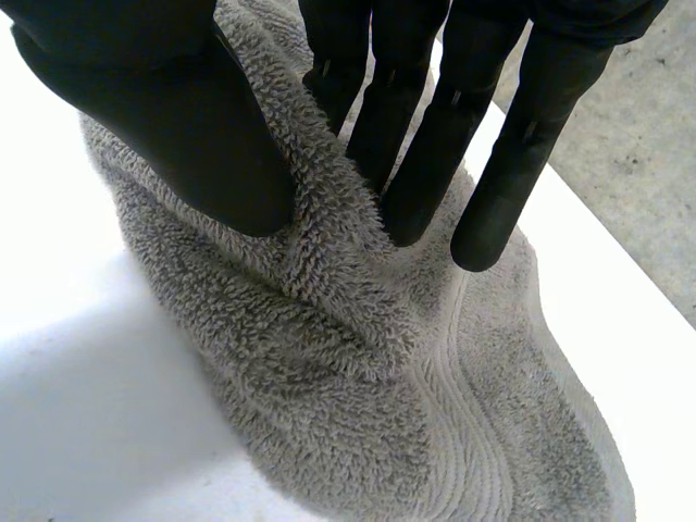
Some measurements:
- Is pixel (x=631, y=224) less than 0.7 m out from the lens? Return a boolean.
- True
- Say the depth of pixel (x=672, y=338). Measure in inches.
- Approximately 17.8 in.
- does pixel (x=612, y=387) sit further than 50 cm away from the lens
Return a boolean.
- False
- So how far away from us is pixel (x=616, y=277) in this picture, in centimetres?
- It's about 46.2 cm away.
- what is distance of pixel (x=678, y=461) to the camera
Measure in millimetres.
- Its depth is about 286 mm.
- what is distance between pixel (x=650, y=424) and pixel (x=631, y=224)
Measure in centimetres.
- Estimated: 34.7 cm.
